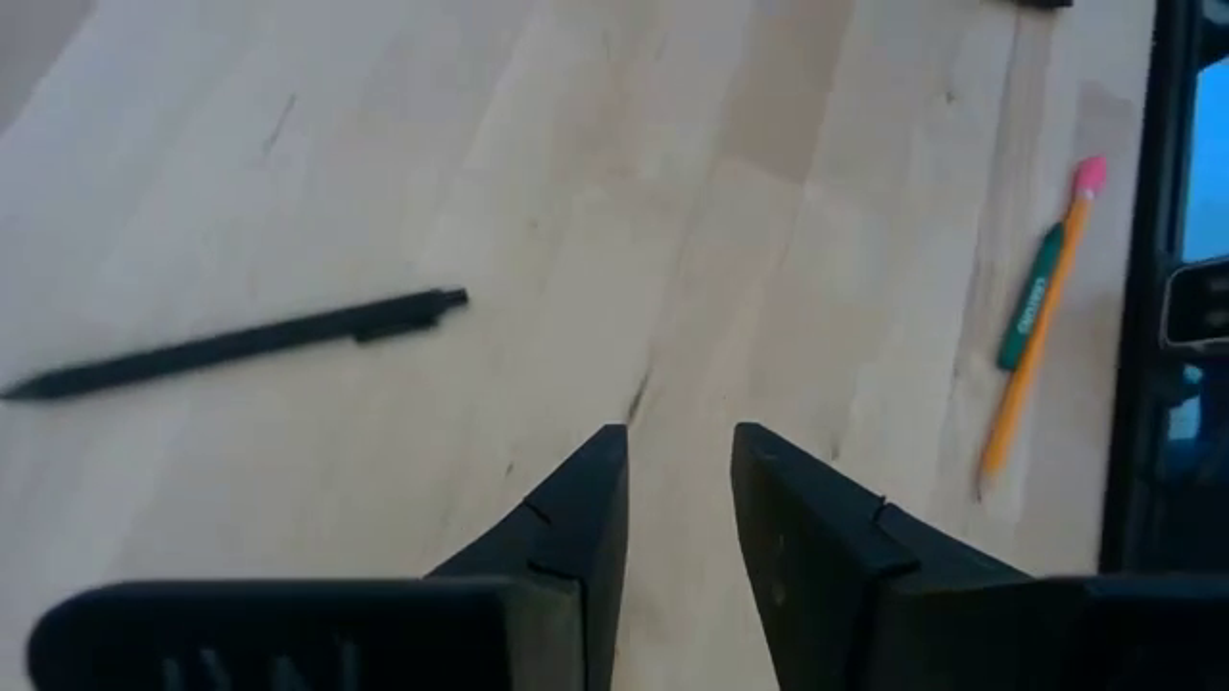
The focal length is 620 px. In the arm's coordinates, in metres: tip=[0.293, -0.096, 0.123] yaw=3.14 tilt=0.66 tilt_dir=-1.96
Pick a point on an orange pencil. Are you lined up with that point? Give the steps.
Orange pencil: pixel (1089, 171)
Going straight down, the gripper lands at: (551, 489)
Gap right in the image ≈ 0.279 m
Gap up in the image ≈ 0.163 m
Image right, in the arm's axes = (cos(yaw), sin(yaw)) = (cos(3.14), sin(3.14)) = (-1.000, 0.002)
Image up, in the arm's axes = (-sin(yaw), cos(yaw)) = (-0.002, -1.000)
Move = gap right × image right + gap up × image up = 0.279 × (-1.000, 0.002) + 0.163 × (-0.002, -1.000) = (-0.279, -0.162) m
New position = tip + move = (0.293, -0.096) + (-0.279, -0.162) = (0.014, -0.258) m
Length of the move = √((-0.279)² + (-0.162)²) = 0.323 m
Lined up (within 0.02 m)? 0.323 ≥ 0.02, so no
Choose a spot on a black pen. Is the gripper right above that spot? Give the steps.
Black pen: pixel (398, 315)
Going straight down, the gripper lands at: (551, 489)
Gap right in the image ≈ -0.058 m
Gap up in the image ≈ 0.060 m
Image right, in the arm's axes = (cos(yaw), sin(yaw)) = (cos(3.14), sin(3.14)) = (-1.000, 0.002)
Image up, in the arm's axes = (-sin(yaw), cos(yaw)) = (-0.002, -1.000)
Move = gap right × image right + gap up × image up = -0.058 × (-1.000, 0.002) + 0.060 × (-0.002, -1.000) = (0.058, -0.060) m
New position = tip + move = (0.293, -0.096) + (0.058, -0.060) = (0.351, -0.156) m
Length of the move = √(0.058² + (-0.060)²) = 0.083 m
Lined up (within 0.02 m)? 0.083 ≥ 0.02, so no
